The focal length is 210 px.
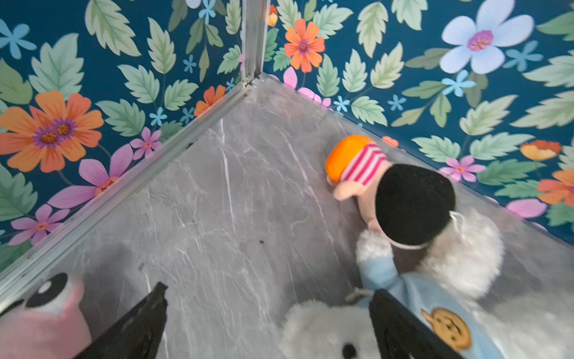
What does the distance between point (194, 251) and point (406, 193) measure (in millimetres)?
269

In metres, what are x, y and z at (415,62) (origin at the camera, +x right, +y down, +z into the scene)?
(0.208, -0.180, 0.361)

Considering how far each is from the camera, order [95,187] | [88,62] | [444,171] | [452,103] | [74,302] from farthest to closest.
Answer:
[444,171] → [452,103] → [95,187] → [88,62] → [74,302]

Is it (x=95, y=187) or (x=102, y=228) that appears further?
(x=95, y=187)

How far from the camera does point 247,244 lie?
27.8cm

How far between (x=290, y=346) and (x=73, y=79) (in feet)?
1.148

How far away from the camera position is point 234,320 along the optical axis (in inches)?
9.22

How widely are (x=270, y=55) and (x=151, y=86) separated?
0.893ft

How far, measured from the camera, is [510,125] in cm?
35.5

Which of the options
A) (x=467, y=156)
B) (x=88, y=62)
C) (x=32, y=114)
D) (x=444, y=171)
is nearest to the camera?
(x=32, y=114)

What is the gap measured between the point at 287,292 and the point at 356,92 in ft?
1.219

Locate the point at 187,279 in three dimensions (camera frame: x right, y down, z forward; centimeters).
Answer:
(-12.0, 11.2, 24.3)

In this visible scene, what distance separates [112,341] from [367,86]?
0.468 m

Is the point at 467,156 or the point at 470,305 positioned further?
the point at 467,156

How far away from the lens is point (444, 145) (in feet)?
1.384

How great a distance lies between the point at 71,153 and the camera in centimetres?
24.8

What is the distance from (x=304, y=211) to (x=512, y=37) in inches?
13.61

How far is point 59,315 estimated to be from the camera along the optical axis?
0.150 metres

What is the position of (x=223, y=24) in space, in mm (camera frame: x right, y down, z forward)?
(-120, -269, 382)

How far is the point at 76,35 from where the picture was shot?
20.4 cm

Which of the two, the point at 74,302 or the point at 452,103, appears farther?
the point at 452,103

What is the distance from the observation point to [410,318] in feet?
0.251

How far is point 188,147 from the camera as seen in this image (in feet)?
1.098
